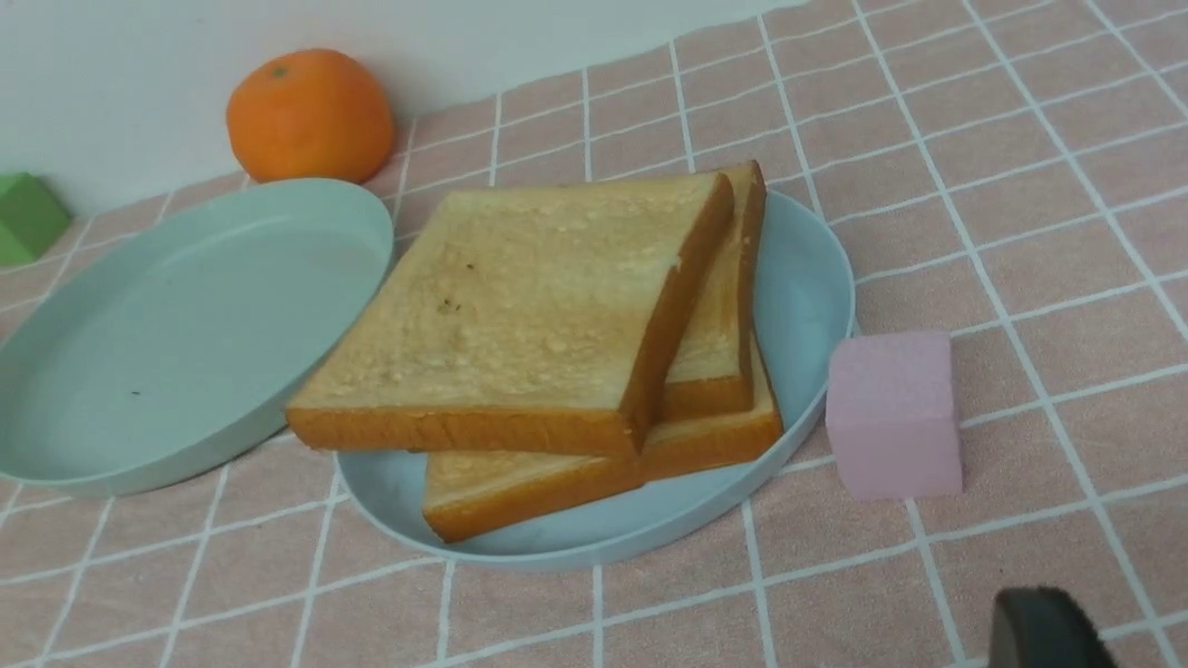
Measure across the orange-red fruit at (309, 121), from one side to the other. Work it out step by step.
Actual size: about 6.4 cm
Opposite edges: (309, 175), (311, 49)
Apparent size = sqrt((311 - 309)^2 + (175 - 49)^2) = 126 px
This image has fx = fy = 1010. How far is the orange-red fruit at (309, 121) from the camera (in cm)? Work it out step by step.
Depth = focal length * actual size / apparent size = 1010 * 6.4 / 126 = 51.3 cm
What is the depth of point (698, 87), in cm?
50.2
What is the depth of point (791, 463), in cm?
31.6
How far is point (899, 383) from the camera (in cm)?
28.0
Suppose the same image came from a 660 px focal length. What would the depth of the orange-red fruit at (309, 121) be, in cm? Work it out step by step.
Depth = focal length * actual size / apparent size = 660 * 6.4 / 126 = 33.5 cm
